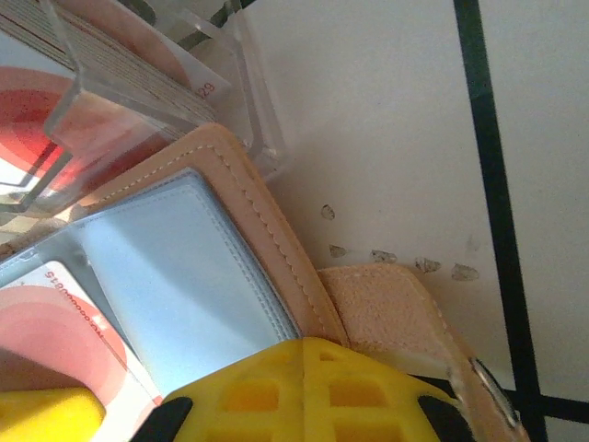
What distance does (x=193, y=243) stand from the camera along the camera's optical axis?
0.09 meters

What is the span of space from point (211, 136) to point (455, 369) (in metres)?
0.07

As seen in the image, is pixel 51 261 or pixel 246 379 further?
pixel 51 261

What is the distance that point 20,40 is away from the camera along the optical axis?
0.06 metres

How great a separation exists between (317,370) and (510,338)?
0.04 m

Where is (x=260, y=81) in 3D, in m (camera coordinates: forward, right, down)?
(0.094, -0.009, -0.037)

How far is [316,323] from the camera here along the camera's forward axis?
0.274 ft

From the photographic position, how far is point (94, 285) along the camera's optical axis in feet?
0.36

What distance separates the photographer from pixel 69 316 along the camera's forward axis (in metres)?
0.12

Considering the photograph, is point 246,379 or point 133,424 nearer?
point 246,379

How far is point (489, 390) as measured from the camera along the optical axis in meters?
0.07

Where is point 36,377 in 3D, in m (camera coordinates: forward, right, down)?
(0.125, -0.089, 0.053)

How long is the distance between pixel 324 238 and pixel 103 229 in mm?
60

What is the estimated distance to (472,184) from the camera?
68 mm

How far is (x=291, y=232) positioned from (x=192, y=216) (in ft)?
0.08

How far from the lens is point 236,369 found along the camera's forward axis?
0.07 m

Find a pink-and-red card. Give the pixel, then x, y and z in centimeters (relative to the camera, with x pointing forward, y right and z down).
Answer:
[64,318], at (12.1, -7.7, 3.1)

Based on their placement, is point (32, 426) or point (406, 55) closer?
point (406, 55)
